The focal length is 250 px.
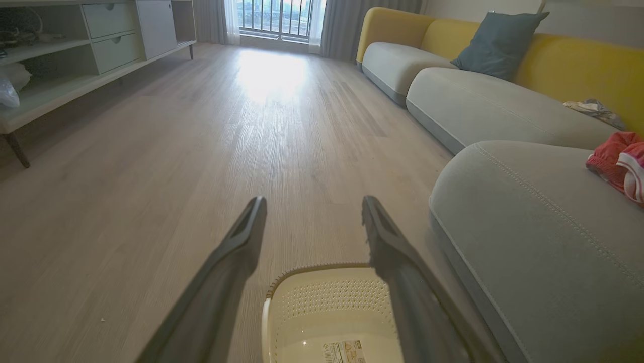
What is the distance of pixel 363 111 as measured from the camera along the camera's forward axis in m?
1.704

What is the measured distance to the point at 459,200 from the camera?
24.58 inches

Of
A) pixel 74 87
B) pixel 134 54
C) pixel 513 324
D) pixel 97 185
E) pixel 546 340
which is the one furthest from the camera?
pixel 134 54

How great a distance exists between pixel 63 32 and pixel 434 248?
1.626 metres

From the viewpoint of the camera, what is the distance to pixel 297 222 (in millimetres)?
773

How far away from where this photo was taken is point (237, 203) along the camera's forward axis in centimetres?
80.4

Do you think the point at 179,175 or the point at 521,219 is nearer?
the point at 521,219

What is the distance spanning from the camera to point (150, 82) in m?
1.620

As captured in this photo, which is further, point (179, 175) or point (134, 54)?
point (134, 54)

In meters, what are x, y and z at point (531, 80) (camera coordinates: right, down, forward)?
(1.239, -0.554, 1.411)

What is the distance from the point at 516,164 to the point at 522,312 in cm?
29.6

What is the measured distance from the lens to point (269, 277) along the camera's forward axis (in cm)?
60.4

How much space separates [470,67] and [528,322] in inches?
67.26

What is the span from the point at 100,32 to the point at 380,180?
1.382m

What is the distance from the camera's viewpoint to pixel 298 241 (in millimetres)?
712

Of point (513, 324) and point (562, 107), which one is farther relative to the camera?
point (562, 107)

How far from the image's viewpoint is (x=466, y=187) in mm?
607

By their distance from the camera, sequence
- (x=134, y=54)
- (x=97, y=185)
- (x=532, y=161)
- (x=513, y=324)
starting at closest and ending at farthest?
(x=513, y=324) < (x=532, y=161) < (x=97, y=185) < (x=134, y=54)

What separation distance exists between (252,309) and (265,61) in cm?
251.7

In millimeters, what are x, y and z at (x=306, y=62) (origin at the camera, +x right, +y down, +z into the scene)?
(-154, -1263, 2798)

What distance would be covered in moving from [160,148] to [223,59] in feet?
5.671

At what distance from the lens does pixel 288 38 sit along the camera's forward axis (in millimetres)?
3259

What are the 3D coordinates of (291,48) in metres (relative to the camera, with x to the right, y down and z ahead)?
(-0.378, -1.655, 3.249)
